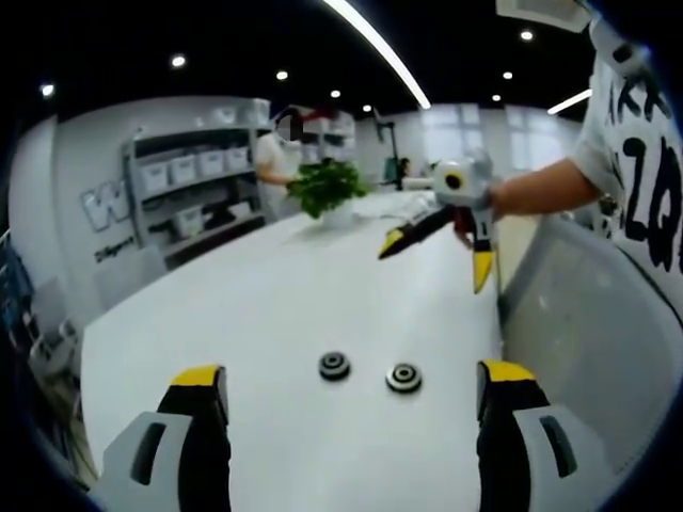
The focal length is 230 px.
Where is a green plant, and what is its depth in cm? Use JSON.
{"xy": [323, 186], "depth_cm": 87.6}
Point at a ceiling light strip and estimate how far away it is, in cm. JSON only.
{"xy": [407, 75], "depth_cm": 266.6}
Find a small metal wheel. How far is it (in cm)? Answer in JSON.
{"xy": [333, 367], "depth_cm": 27.3}
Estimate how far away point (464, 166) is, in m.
0.245
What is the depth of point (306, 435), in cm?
19.6
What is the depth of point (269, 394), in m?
0.255
